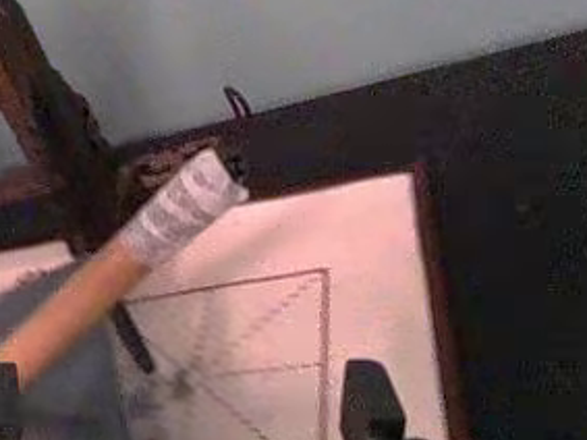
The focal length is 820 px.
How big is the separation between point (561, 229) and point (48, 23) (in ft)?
0.932

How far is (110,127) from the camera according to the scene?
48.4 centimetres

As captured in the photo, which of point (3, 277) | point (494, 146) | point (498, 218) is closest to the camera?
point (498, 218)

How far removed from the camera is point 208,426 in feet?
0.986

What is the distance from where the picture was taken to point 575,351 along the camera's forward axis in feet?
0.937

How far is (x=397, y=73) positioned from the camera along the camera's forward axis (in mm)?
456

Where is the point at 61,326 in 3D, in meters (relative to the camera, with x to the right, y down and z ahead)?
(-0.068, 0.031, 0.235)

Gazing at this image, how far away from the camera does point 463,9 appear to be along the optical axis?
431 mm

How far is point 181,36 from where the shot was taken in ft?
1.457

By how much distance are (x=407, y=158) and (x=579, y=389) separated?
0.468 feet

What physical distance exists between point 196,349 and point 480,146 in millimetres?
156

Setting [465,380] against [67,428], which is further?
[465,380]

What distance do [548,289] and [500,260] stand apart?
23 mm

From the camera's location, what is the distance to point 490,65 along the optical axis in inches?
16.94

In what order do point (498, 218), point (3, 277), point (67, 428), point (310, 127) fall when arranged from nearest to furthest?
point (67, 428)
point (498, 218)
point (3, 277)
point (310, 127)

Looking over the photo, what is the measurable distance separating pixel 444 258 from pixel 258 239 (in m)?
0.084

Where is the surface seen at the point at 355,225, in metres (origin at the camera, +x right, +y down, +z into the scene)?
(0.025, 0.002, 0.363)

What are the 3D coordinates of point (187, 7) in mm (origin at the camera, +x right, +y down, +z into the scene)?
(-57, -115, 433)

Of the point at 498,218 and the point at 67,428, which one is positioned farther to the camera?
the point at 498,218

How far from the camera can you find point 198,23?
43.9 cm

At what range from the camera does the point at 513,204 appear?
0.346 meters

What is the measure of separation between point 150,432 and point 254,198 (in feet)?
0.442

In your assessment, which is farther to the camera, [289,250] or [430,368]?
[289,250]
